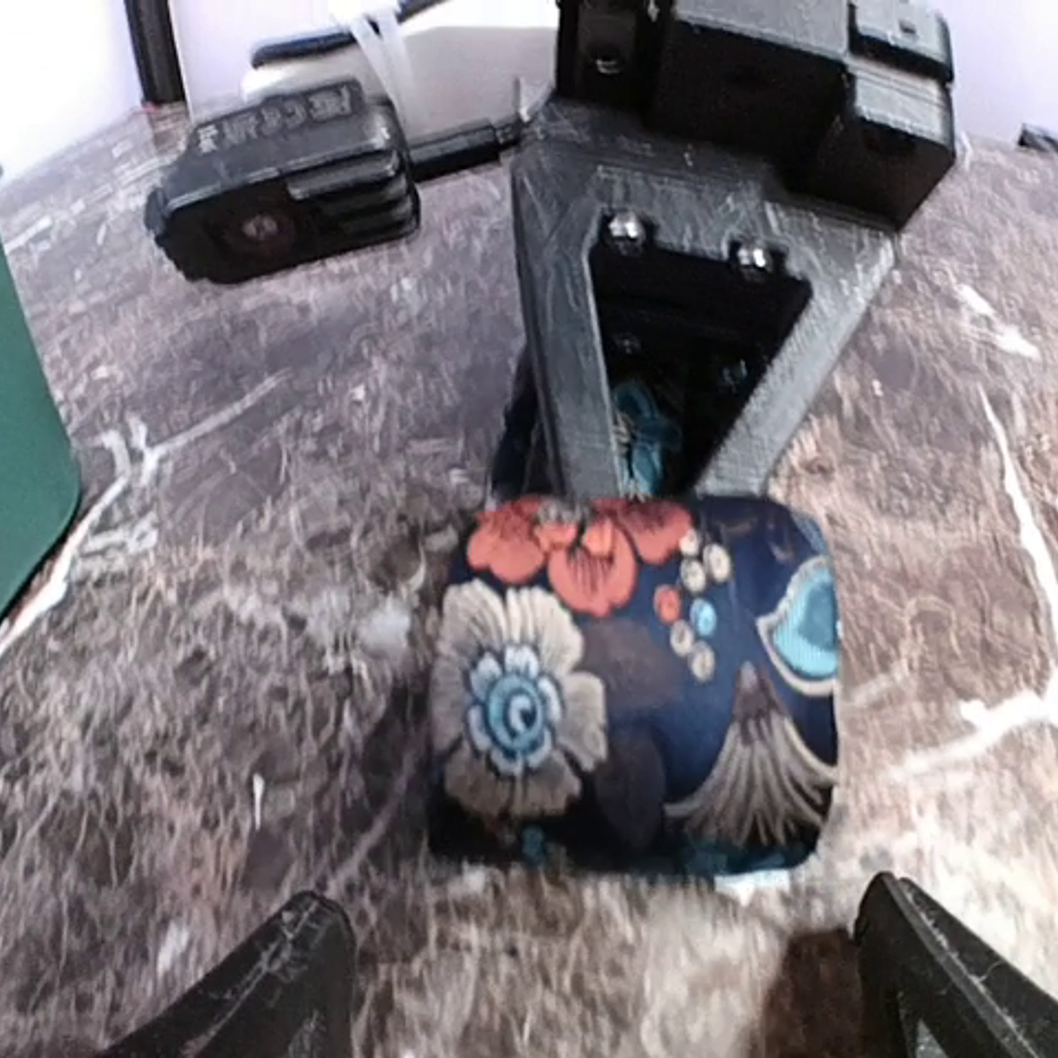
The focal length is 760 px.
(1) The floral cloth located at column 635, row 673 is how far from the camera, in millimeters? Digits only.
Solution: 75
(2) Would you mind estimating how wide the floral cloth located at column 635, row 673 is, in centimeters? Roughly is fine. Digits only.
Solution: 4
